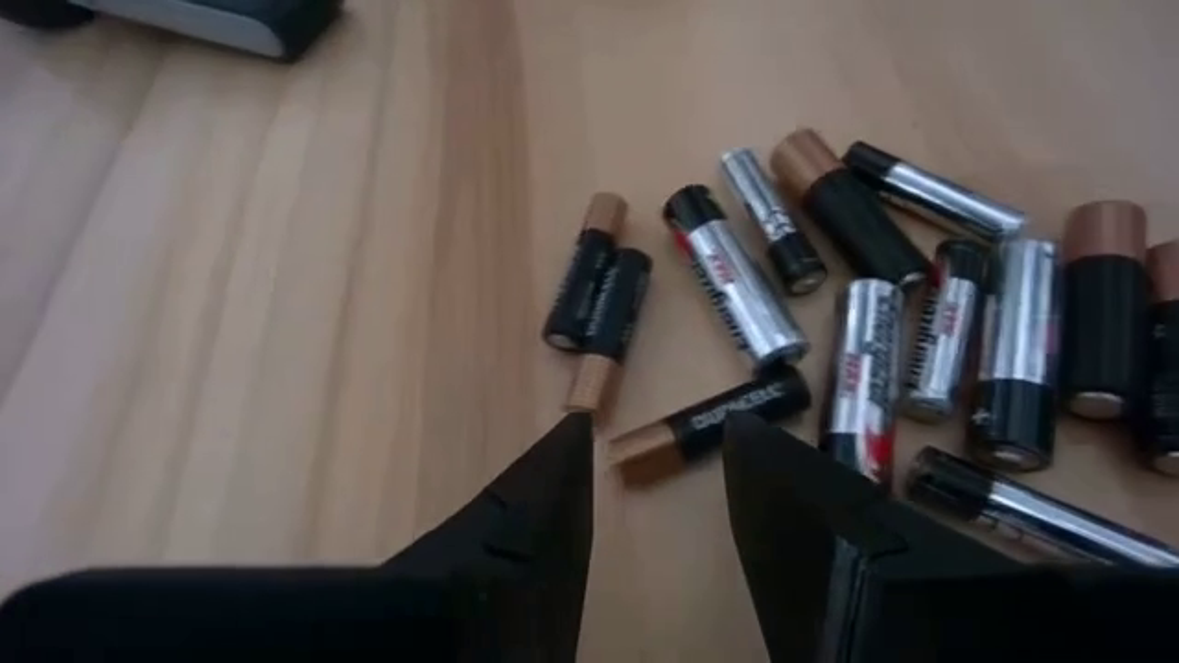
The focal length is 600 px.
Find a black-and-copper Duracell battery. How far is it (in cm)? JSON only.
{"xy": [844, 210], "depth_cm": 13.8}
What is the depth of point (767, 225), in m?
0.143
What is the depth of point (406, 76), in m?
0.204
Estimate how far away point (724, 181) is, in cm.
16.2
